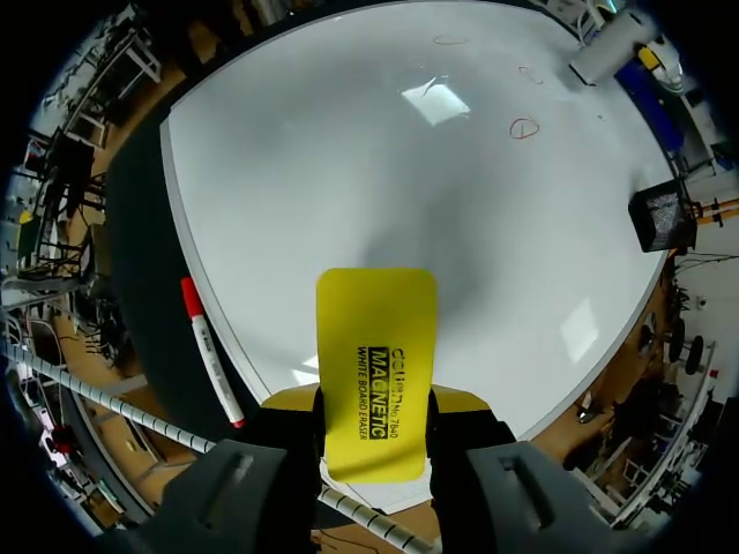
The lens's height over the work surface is 0.18m.
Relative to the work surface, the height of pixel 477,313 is 0.00m.
